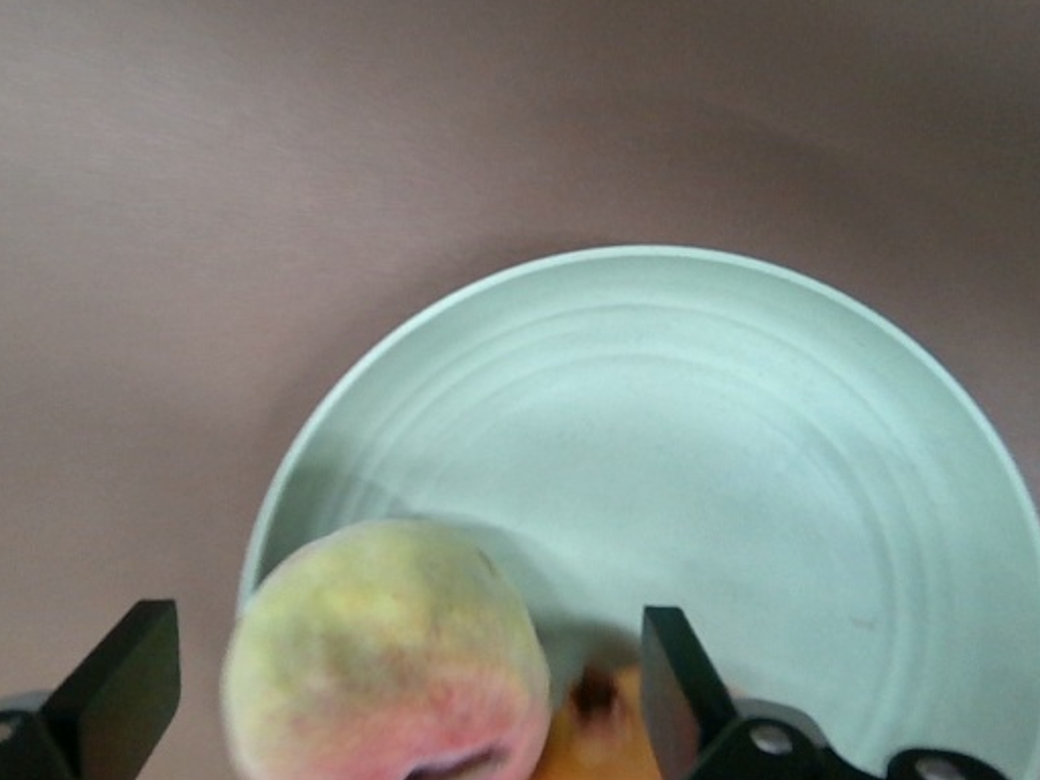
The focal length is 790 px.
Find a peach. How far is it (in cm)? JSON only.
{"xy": [388, 669], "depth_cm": 18.6}
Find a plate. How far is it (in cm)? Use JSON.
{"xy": [691, 429], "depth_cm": 23.9}
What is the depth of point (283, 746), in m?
0.18
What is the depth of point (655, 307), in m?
0.23
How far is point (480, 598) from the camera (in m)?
0.20
